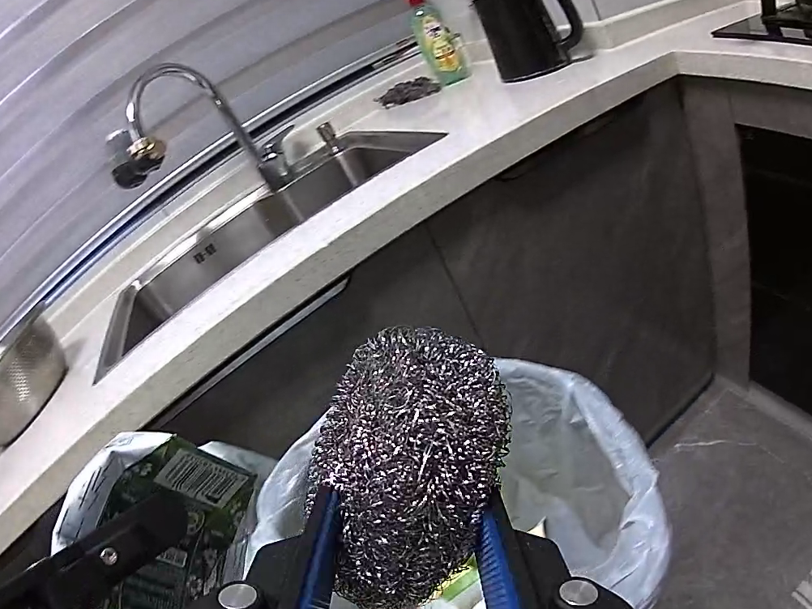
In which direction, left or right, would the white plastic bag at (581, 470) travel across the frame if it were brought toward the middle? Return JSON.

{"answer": "left"}

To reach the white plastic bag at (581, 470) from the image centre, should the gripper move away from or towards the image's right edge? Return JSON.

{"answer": "towards"}

